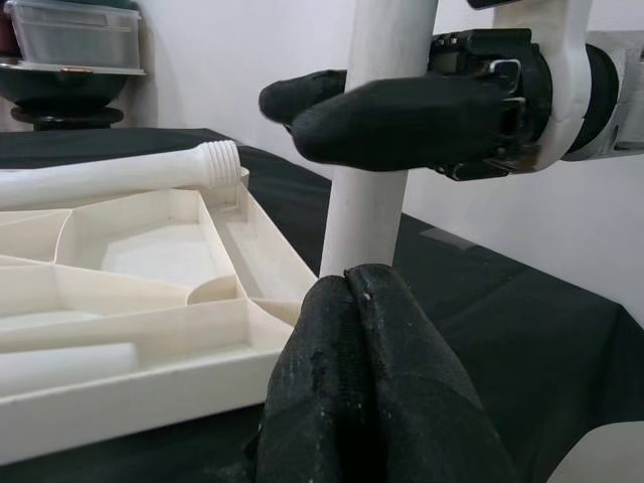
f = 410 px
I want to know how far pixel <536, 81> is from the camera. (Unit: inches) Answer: 5.9
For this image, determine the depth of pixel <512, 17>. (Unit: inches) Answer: 6.3
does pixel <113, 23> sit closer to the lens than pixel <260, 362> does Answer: Nope
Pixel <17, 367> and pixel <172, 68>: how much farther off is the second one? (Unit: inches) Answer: 30.4
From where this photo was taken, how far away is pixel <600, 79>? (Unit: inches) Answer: 6.3
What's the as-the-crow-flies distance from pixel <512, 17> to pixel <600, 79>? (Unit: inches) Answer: 1.7
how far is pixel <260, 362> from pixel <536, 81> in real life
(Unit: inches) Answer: 6.4
